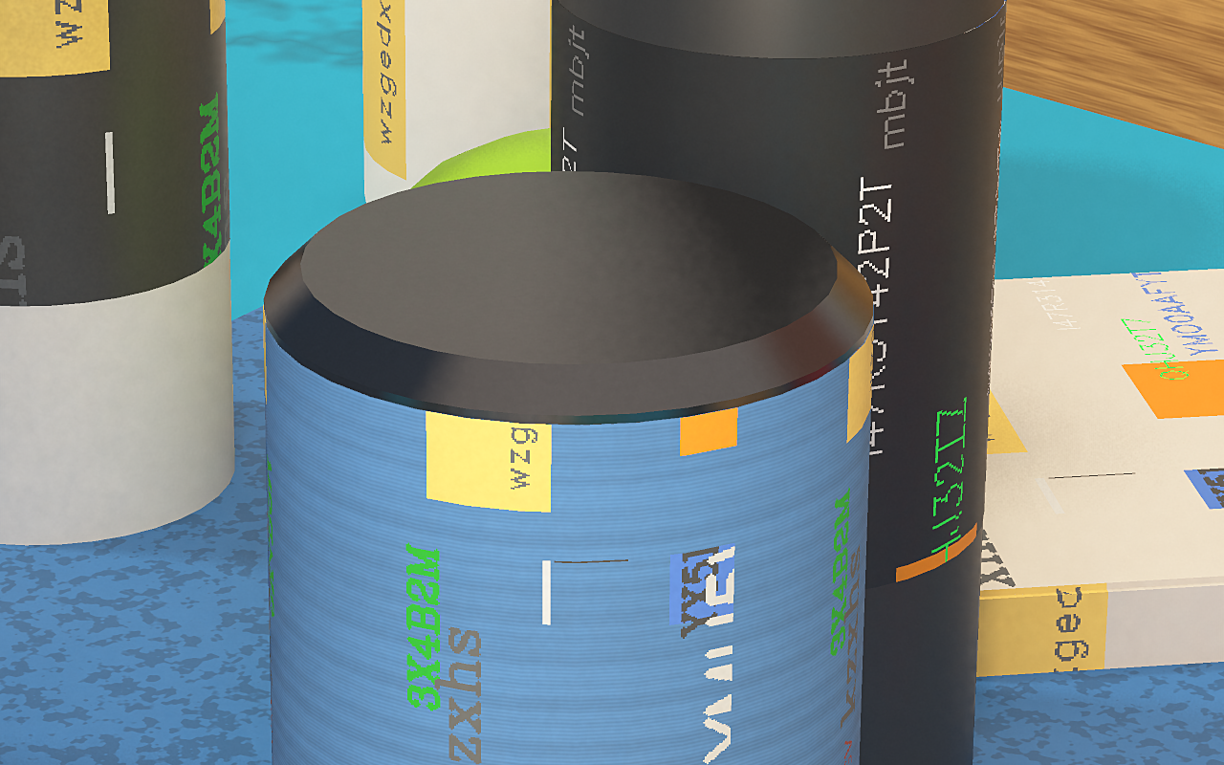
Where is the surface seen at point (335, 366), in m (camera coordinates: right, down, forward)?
(-0.029, -0.002, 0.489)

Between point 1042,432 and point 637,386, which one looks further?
point 1042,432

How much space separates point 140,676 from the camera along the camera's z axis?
0.689 m

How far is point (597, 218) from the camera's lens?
0.520m

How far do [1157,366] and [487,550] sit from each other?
30.1 cm

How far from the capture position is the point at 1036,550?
701 millimetres

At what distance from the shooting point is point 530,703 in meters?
0.491

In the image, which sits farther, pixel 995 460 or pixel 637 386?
pixel 995 460

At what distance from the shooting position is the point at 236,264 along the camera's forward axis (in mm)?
846

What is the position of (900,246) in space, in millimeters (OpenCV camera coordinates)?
(37, -18, 608)

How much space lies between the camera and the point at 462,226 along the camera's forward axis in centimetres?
51.7

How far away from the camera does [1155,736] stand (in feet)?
2.213

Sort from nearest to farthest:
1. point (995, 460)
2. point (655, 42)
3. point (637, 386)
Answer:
point (637, 386) < point (655, 42) < point (995, 460)

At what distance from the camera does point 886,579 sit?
2.054 ft

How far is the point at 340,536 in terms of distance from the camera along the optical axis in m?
0.495

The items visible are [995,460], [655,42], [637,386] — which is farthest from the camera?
[995,460]

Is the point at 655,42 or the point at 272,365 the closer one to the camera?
the point at 272,365

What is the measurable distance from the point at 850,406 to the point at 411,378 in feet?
0.160

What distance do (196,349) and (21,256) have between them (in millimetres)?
36

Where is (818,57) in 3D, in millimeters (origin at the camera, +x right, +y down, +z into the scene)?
(26, -41, 594)

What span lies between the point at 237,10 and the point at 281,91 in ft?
0.175

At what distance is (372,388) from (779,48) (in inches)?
4.94

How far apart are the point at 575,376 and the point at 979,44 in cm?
14.4
